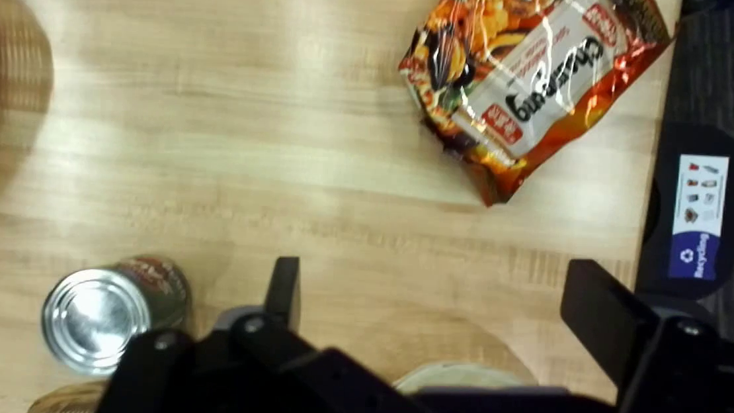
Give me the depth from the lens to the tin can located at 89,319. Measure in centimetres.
29.0
